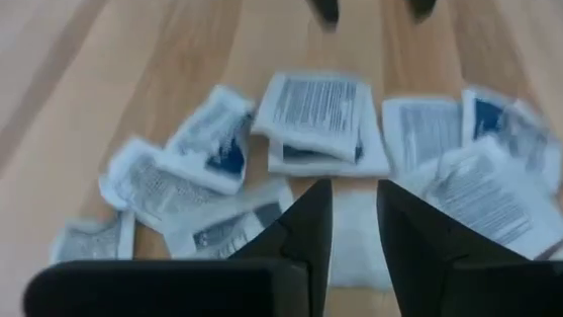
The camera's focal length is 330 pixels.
<question>If a robot that mixes up left and right were told to grab the one on the left in this view, which of the blue-printed packet near (205, 151) or the white packet near (420, 120) would it grab?</question>
<answer>The white packet</answer>
<question>Does a tool sliding straight from the blue-printed packet near (205, 151) to the white packet near (420, 120) move toward the image's right edge?</question>
<answer>Yes</answer>
